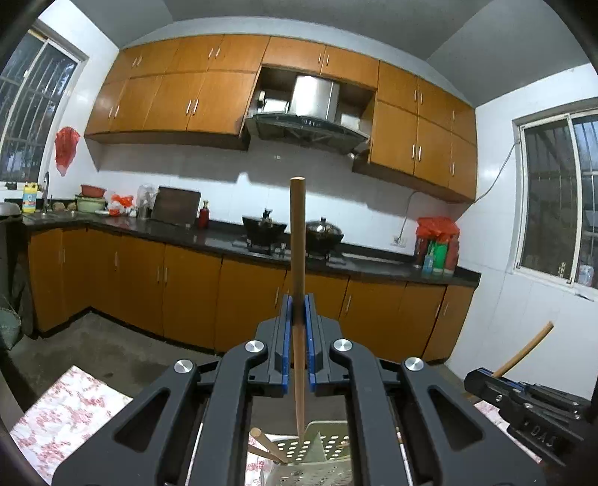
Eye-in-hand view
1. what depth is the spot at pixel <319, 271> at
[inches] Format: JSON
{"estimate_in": 51.7}
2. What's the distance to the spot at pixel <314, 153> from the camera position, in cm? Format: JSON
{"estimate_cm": 179.0}
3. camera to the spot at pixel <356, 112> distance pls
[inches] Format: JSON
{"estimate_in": 69.6}
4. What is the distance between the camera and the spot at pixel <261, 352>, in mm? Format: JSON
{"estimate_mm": 73}
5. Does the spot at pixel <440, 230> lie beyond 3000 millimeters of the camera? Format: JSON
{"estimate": false}
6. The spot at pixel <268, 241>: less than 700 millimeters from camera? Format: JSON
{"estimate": false}
